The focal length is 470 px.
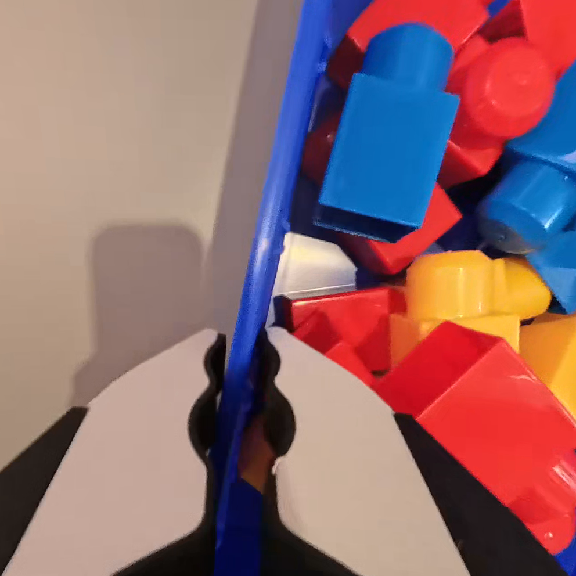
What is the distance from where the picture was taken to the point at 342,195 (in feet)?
0.478

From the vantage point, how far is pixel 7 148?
193mm

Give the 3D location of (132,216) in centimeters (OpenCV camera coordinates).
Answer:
(-6.8, -2.9, 20.1)

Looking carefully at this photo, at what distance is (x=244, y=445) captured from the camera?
0.150 metres

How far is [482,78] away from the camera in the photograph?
15.8cm

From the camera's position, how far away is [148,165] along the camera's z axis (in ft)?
0.662

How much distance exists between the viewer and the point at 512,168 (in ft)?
0.582

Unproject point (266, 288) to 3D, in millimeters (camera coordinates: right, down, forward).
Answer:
(-6, 1, 112)

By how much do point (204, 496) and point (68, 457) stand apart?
0.026 meters

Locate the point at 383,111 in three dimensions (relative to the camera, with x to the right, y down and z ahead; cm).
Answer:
(2.6, -4.8, 14.8)

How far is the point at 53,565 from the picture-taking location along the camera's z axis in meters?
0.056

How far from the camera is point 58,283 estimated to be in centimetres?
19.8

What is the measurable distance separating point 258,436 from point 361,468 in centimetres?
7.7

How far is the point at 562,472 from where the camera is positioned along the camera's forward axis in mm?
140
